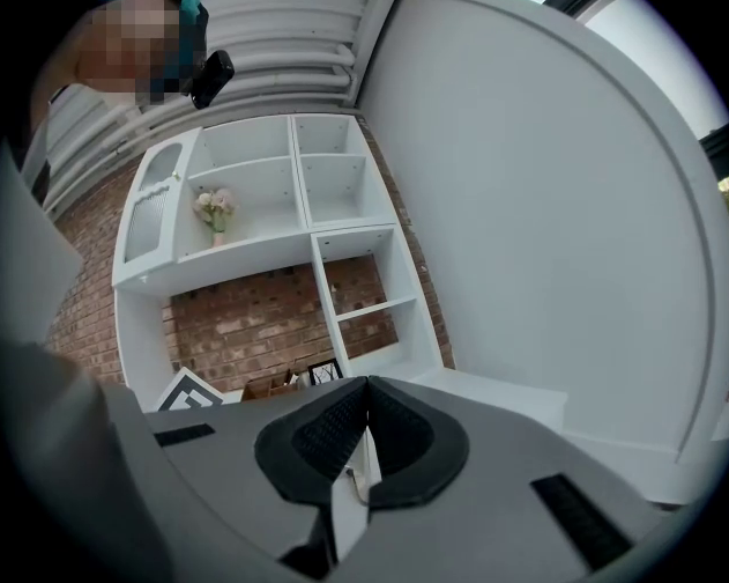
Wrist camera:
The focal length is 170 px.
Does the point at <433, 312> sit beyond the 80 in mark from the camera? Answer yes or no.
no

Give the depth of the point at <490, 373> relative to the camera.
26.3 in

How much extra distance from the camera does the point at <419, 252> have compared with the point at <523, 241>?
20.5 in

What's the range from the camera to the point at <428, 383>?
17.9 in

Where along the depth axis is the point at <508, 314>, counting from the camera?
21.6 in

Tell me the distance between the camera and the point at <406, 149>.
32.3 in

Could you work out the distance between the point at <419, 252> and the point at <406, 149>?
23.9 in

